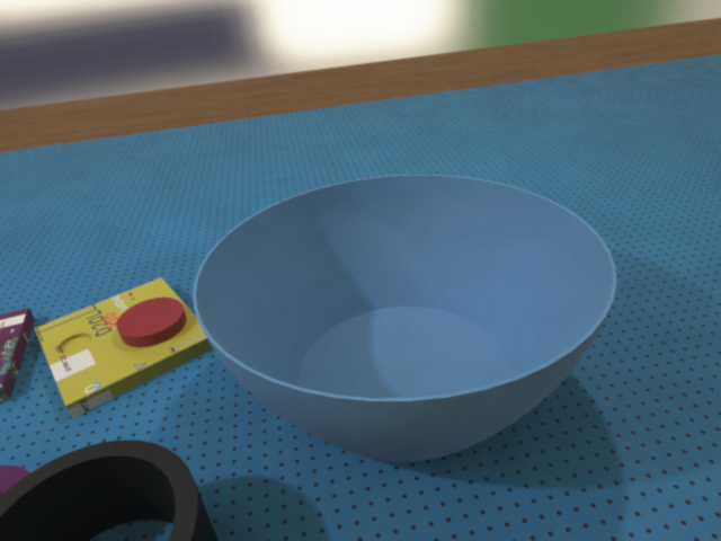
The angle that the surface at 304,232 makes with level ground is 69°.
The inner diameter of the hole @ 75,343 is 22 millimetres.
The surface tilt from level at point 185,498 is 0°.
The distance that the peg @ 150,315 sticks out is 9 millimetres.
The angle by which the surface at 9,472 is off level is 0°.
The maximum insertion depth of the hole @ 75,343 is 3 millimetres.
